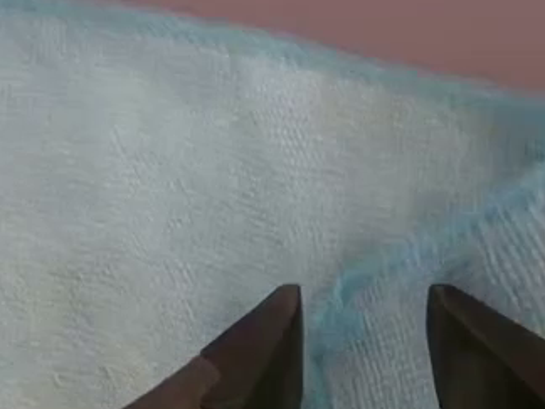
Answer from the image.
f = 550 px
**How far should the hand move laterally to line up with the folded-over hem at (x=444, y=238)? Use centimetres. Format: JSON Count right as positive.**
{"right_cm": 1.8}

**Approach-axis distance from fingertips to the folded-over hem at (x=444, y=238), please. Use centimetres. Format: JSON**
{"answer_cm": 1.3}

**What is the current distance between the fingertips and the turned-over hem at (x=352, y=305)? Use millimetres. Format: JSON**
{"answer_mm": 11}

